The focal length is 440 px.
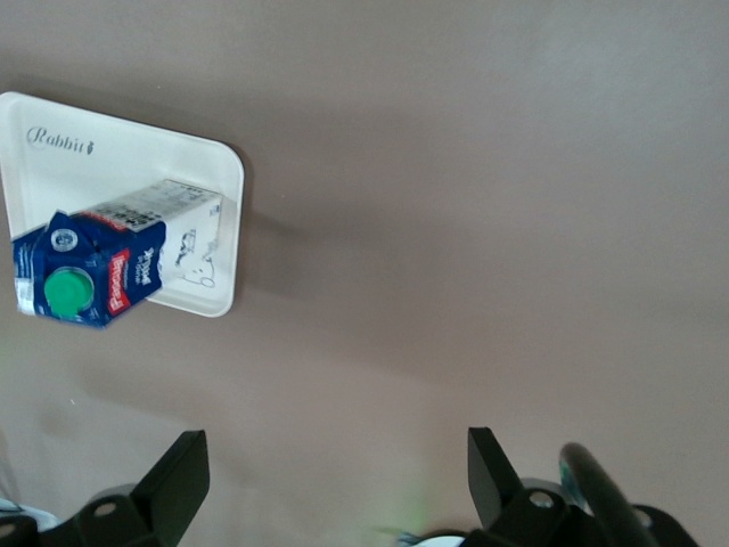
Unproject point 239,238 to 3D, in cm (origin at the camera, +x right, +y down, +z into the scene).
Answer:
(-15.0, -4.3, 51.8)

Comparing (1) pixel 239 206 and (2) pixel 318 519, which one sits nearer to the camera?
(1) pixel 239 206

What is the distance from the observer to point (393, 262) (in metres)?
0.50

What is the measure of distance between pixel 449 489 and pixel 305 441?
0.21m

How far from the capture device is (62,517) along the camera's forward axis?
80.7cm

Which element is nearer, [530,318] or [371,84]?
[371,84]

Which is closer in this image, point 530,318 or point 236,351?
point 530,318

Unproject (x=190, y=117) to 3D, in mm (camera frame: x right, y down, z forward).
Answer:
(-190, -170, 472)

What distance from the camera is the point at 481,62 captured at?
40.4 centimetres

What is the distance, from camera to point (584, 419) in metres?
0.53

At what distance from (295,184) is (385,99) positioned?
0.428 feet

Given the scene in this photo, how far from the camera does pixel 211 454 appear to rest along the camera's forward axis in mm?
670

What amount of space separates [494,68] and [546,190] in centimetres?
12.7

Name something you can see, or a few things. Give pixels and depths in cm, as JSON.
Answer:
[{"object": "milk", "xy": [109, 268], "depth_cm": 35.0}, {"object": "tray", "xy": [68, 148], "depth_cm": 50.5}]

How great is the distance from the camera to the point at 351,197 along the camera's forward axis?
475mm

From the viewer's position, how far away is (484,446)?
0.436 feet

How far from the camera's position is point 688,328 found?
0.47 meters

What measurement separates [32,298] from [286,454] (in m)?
0.41
